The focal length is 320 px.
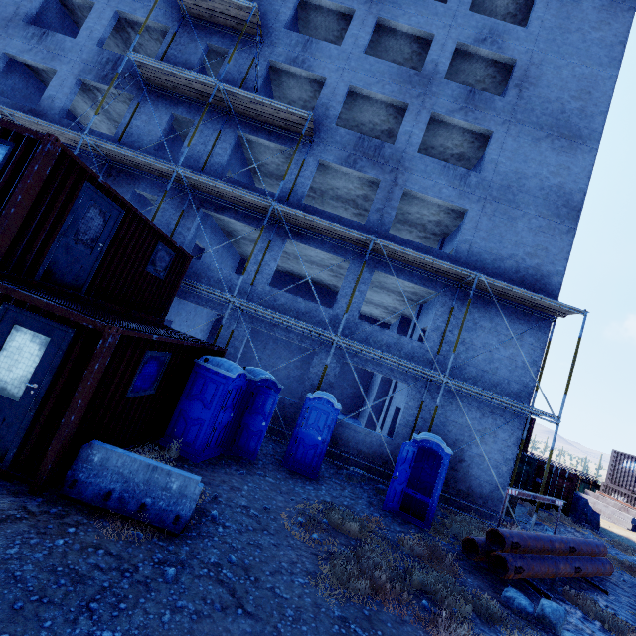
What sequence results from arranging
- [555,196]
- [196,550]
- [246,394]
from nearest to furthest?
[196,550]
[246,394]
[555,196]

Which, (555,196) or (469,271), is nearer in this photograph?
(469,271)

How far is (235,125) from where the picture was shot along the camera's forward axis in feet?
47.4

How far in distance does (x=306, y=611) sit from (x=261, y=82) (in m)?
18.8

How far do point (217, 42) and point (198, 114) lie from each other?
3921 millimetres

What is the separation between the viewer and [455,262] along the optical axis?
13422 millimetres

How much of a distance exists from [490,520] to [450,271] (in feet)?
31.1

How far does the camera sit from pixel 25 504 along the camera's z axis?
172 inches

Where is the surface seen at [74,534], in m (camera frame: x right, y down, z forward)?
(-3.20, 2.83, 4.17)

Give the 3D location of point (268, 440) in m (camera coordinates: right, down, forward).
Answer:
(-1.80, 4.50, 11.66)

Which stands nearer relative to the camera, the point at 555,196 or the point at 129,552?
the point at 129,552

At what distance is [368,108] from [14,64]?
1796 centimetres

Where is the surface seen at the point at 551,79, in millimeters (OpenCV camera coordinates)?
(10798, -11074, 14734)

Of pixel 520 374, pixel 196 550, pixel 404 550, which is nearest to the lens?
pixel 196 550

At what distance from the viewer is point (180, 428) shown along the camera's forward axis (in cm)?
784

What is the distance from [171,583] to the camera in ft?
13.0

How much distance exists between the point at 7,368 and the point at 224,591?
182 inches

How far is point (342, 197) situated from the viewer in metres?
17.5

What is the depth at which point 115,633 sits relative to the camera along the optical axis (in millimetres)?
3158

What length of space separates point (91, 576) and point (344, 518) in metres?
5.11

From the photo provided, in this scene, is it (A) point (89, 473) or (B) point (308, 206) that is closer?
(A) point (89, 473)

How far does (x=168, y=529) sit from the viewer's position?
15.8 feet

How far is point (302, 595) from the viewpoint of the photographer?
4613 mm
